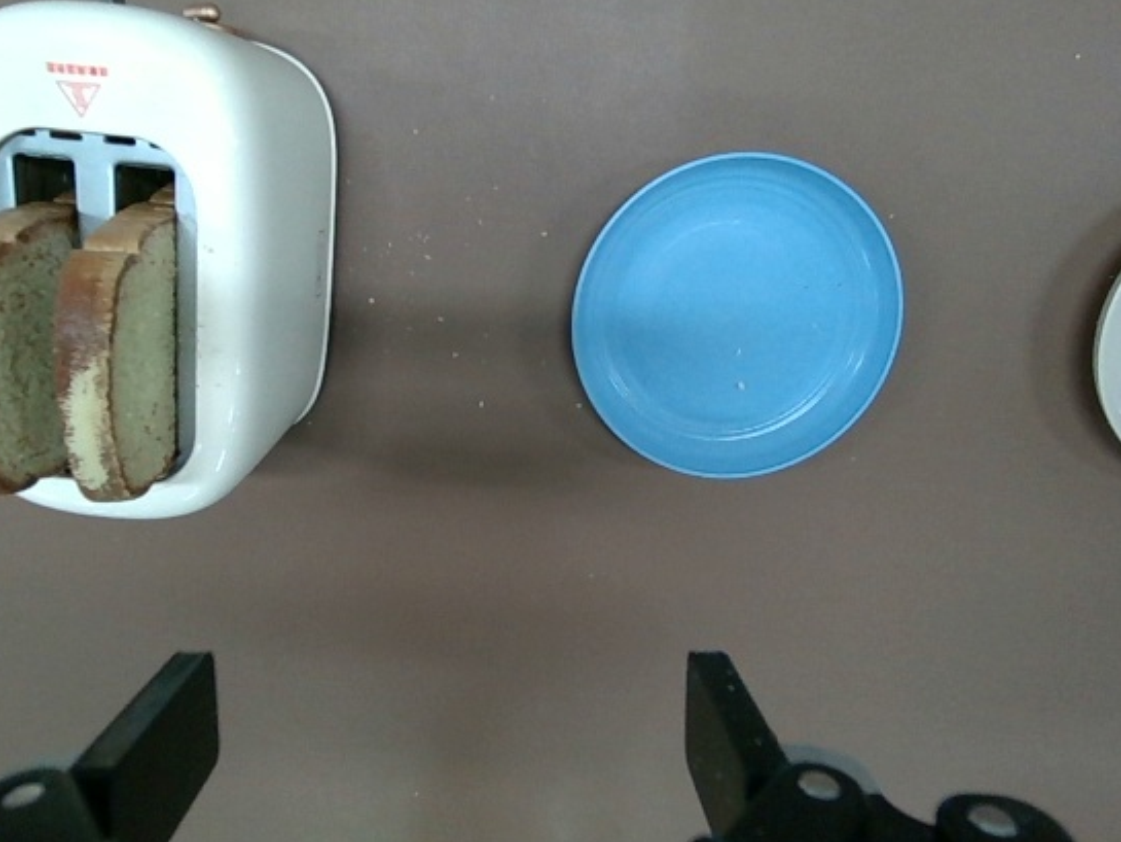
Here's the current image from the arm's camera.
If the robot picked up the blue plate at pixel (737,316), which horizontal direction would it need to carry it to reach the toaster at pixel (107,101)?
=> left
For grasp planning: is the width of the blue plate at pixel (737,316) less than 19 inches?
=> yes
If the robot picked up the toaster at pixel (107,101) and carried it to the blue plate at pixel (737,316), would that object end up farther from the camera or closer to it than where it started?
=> farther
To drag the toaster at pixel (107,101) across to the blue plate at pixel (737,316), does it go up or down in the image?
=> down
